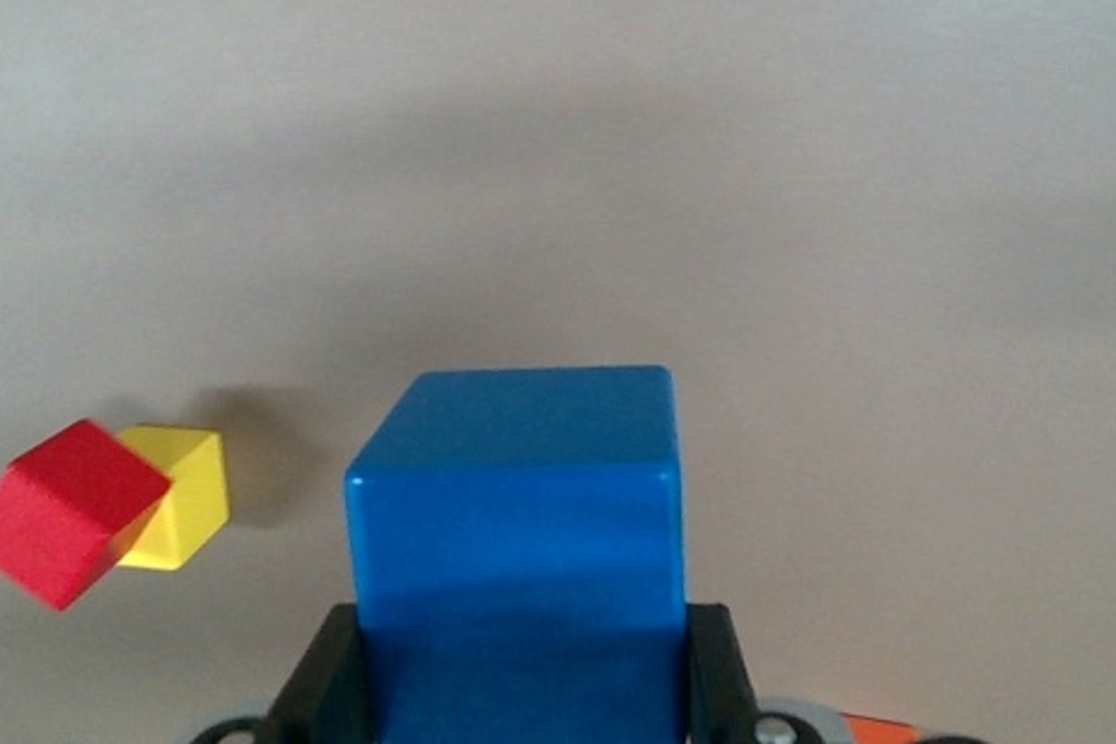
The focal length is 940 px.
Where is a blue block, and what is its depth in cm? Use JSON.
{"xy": [520, 556], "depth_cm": 14.6}
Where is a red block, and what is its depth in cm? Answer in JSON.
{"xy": [66, 515], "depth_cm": 37.4}
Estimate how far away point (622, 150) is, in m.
0.396
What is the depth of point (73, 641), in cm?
52.2
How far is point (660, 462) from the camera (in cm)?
14.4
